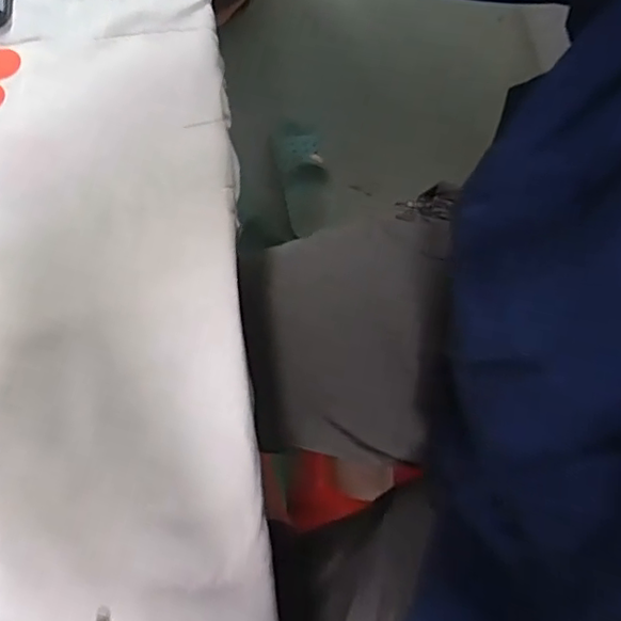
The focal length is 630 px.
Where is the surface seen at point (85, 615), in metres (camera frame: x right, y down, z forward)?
(-0.107, 0.135, 0.317)

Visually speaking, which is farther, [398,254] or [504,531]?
[398,254]

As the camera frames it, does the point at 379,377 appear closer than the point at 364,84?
Yes

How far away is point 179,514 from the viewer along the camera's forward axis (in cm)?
32.9

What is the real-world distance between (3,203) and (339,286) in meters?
0.260

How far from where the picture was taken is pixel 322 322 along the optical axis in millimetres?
507

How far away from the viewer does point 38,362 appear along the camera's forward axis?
1.046ft

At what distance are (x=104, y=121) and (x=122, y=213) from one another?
0.190 ft

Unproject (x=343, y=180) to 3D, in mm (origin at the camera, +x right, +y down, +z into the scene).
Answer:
(55, -241, 1152)

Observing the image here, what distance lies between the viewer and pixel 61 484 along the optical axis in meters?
0.319

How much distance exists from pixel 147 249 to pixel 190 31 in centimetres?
13.8

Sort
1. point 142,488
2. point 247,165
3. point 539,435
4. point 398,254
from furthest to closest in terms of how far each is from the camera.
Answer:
1. point 247,165
2. point 398,254
3. point 142,488
4. point 539,435

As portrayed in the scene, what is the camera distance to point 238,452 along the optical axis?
33.8 centimetres

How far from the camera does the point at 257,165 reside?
43.10 inches

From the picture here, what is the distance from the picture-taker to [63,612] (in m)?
0.315

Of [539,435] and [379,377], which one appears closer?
[539,435]

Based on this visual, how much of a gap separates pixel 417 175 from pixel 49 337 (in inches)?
37.06

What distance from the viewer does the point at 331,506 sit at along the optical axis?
99.0cm

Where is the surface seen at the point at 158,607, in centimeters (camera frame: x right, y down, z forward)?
(-7.4, 13.1, 32.4)

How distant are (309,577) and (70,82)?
42.3 cm

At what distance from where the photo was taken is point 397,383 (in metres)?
0.502

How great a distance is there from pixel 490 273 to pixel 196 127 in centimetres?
18.1

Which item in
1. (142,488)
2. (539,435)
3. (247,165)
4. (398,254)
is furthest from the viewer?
(247,165)
